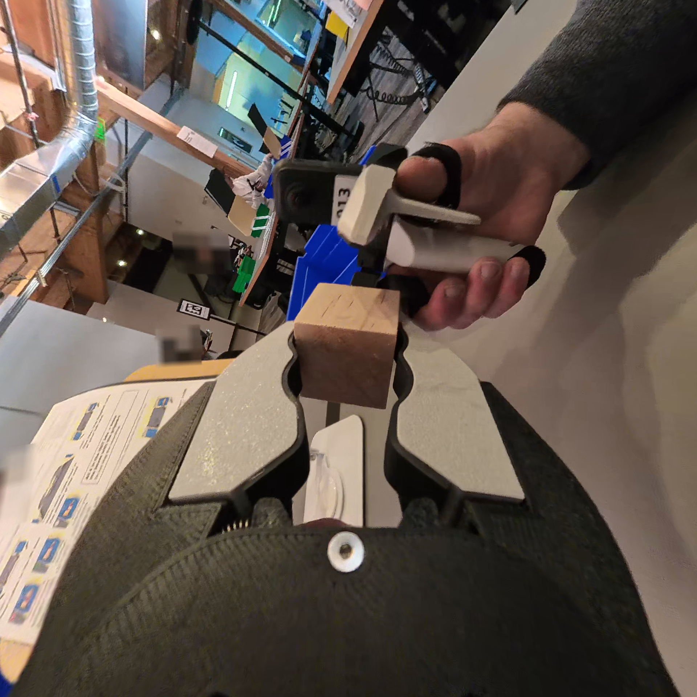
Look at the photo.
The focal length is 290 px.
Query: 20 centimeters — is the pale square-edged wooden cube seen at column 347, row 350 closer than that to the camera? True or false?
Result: true
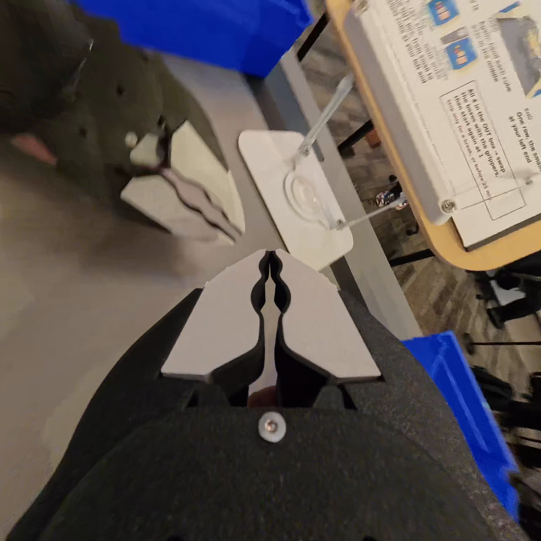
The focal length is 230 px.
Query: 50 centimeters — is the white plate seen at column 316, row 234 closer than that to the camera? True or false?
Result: true
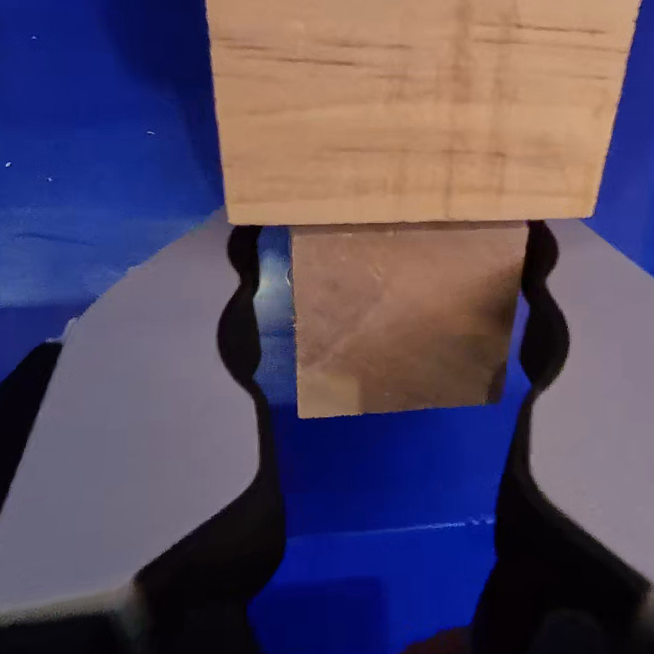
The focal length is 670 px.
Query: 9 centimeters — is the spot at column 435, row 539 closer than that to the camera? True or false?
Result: false
